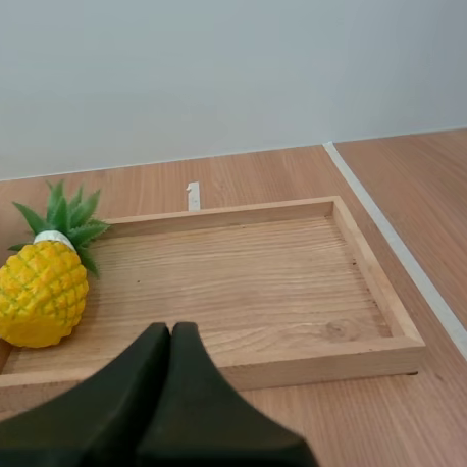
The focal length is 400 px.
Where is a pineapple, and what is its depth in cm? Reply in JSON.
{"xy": [36, 295], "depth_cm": 22.5}
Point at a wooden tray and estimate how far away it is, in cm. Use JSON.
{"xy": [288, 294], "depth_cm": 27.7}
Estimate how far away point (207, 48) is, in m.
0.404
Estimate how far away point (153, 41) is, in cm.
39.7
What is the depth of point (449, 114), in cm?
46.6
